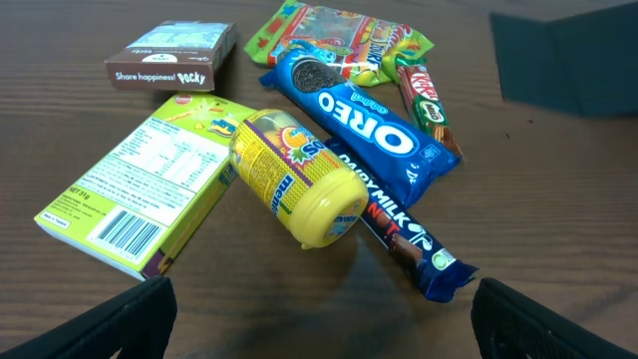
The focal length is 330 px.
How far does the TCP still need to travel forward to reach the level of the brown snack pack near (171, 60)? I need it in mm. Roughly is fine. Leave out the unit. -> 188
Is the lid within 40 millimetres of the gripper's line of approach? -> yes
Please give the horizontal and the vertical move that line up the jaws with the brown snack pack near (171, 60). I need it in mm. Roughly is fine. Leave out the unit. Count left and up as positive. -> [113, 46]
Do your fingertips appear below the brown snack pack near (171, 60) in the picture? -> yes
